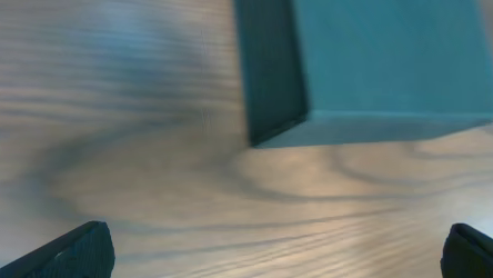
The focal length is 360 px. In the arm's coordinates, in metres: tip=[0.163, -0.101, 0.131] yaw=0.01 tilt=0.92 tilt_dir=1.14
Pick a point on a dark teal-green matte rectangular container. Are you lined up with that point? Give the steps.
Dark teal-green matte rectangular container: pixel (366, 57)
Going straight down, the gripper lands at: (153, 242)
Offset right in the image ~ 0.097 m
Offset up in the image ~ 0.109 m
Image right, in the arm's axes = (cos(yaw), sin(yaw)) = (cos(0.01), sin(0.01)) = (1.000, 0.010)
Image up, in the arm's axes = (-sin(yaw), cos(yaw)) = (-0.010, 1.000)
Move = offset right * image right + offset up * image up = 0.097 * (1.000, 0.010) + 0.109 * (-0.010, 1.000) = (0.096, 0.110) m
Goal = tip + move = (0.163, -0.101) + (0.096, 0.110) = (0.259, 0.009) m
Length of the move = sqrt(0.096**2 + 0.110**2) = 0.146 m
Lined up (within 0.02 m)? 0.146 >= 0.02, so no
